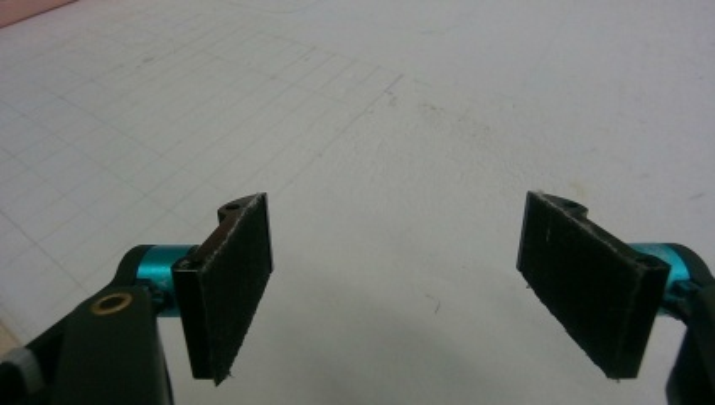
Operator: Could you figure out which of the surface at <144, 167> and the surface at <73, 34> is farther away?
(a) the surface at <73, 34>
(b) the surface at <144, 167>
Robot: (a)
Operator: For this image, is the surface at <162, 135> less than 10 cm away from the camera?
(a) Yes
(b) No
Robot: (b)
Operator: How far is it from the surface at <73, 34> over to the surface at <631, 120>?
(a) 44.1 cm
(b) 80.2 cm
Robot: (a)
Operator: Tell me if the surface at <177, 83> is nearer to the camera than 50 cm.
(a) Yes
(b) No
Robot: (a)
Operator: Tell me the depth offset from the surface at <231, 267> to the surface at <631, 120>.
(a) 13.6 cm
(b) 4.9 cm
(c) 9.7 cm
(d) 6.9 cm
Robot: (a)
